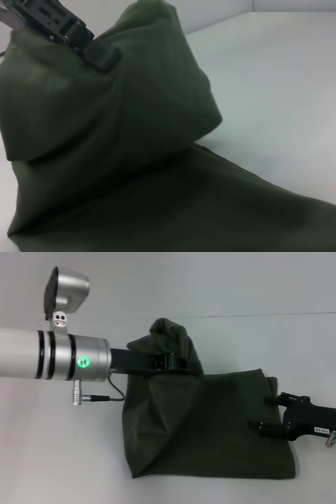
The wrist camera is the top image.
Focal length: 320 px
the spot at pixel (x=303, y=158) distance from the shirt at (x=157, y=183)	166 mm
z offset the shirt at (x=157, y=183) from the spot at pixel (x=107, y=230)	50 mm
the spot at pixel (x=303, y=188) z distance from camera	317 mm
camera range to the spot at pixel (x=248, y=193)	317 mm
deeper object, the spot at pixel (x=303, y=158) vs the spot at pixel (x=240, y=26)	the spot at pixel (x=240, y=26)
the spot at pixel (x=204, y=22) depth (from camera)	1082 mm
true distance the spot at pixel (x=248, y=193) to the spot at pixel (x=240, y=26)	799 mm
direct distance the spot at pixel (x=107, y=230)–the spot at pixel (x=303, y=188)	196 mm
